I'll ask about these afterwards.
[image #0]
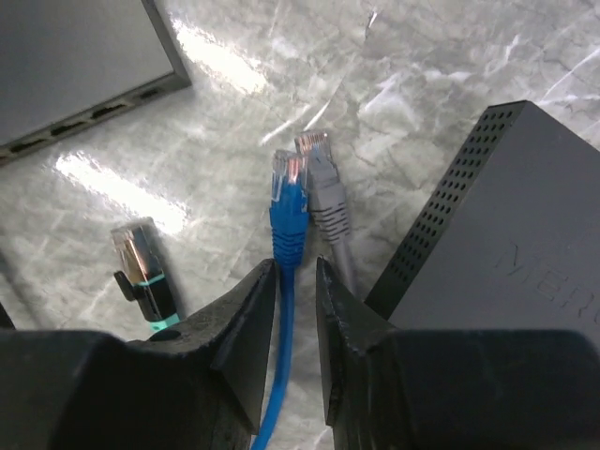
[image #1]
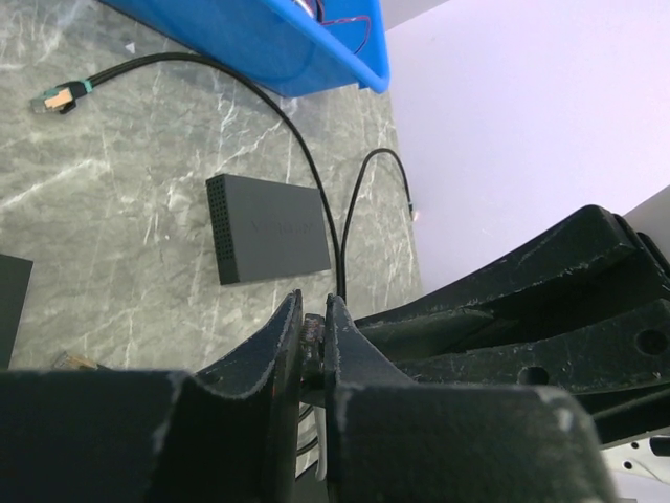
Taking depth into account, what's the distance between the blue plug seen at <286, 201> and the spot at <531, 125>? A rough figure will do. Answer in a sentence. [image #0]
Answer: The Euclidean distance from the blue plug seen at <286, 201> to the spot at <531, 125> measures 9 cm.
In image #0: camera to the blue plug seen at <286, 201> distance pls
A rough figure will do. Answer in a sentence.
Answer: The blue plug seen at <286, 201> is at a depth of 13 cm.
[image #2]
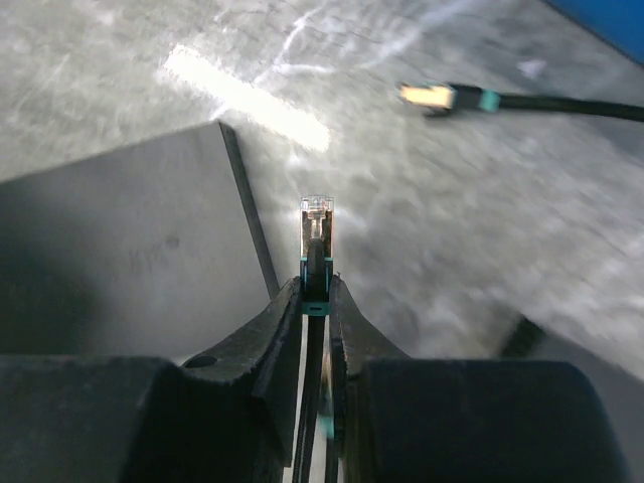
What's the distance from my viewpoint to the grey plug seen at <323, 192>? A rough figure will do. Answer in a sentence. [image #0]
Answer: The photo places the grey plug seen at <323, 192> at a depth of 14 cm.
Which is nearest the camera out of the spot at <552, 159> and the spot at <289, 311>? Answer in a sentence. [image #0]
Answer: Measured from the camera, the closer of the spot at <552, 159> and the spot at <289, 311> is the spot at <552, 159>.
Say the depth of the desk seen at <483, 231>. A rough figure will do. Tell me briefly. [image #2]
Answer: The depth of the desk seen at <483, 231> is 20 cm.
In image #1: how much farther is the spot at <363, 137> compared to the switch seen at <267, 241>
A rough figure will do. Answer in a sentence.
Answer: Depth-wise, the spot at <363, 137> exceeds the switch seen at <267, 241> by 30 cm.
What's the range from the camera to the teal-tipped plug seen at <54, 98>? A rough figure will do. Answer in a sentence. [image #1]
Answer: The distance from the camera to the teal-tipped plug seen at <54, 98> is 26 cm.
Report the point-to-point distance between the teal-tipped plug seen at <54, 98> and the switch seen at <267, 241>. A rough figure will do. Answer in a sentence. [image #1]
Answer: The distance of the teal-tipped plug seen at <54, 98> from the switch seen at <267, 241> is about 21 cm.
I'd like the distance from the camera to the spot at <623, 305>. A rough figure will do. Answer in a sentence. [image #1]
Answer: Along the camera's viewing axis, the spot at <623, 305> is 13 cm out.
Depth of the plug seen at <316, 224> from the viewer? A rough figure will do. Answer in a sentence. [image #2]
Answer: The photo places the plug seen at <316, 224> at a depth of 14 cm.
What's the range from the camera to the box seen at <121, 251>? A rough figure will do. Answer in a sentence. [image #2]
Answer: Along the camera's viewing axis, the box seen at <121, 251> is 18 cm out.
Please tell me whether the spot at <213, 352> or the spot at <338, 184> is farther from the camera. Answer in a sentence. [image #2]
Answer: Ranking the spot at <213, 352> and the spot at <338, 184> by depth, the farther comes out as the spot at <338, 184>.
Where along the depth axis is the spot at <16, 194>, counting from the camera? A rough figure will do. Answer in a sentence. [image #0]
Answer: The spot at <16, 194> appears at a camera distance of 14 cm.
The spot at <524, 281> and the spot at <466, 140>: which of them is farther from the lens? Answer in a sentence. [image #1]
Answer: Of the spot at <524, 281> and the spot at <466, 140>, the more distant from the viewpoint is the spot at <466, 140>.
